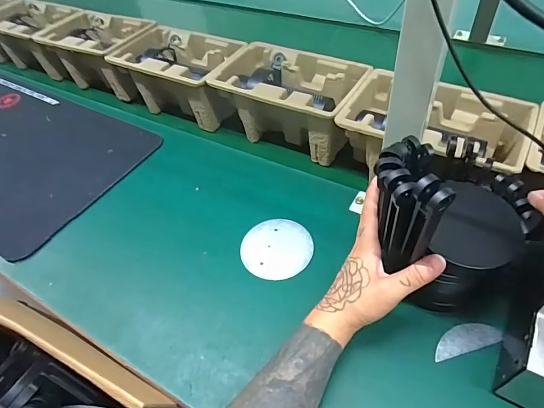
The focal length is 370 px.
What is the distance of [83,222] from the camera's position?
1.792 feet

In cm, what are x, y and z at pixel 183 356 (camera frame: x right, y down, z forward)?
(-9.7, 16.8, 40.8)

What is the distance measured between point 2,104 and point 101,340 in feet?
2.07

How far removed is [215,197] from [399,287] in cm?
31.0

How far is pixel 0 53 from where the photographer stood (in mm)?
929

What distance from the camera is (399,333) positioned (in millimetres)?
399

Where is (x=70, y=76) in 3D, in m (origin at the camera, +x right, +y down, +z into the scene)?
(-0.446, -0.282, 0.838)

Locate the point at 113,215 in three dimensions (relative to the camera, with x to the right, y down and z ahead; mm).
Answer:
(-230, 16, 545)

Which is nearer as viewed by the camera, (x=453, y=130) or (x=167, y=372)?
(x=167, y=372)

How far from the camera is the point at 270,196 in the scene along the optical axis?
0.55m

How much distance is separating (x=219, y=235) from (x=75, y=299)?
0.19 metres

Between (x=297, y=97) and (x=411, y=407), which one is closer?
(x=411, y=407)

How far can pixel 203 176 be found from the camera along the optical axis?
23.13 inches

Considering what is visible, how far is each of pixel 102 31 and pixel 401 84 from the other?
70.4 centimetres

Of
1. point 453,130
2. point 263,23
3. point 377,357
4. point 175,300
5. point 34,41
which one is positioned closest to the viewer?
point 377,357

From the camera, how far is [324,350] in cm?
34.0

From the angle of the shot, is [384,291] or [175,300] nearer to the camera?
[384,291]

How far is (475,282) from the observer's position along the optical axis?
1.287 ft

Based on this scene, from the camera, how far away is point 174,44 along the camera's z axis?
69.5 centimetres

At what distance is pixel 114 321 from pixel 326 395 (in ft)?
0.85

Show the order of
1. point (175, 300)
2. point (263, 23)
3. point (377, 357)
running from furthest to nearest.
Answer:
point (263, 23) > point (175, 300) > point (377, 357)

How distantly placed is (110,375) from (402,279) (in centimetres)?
50.4

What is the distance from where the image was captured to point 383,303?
0.34 metres
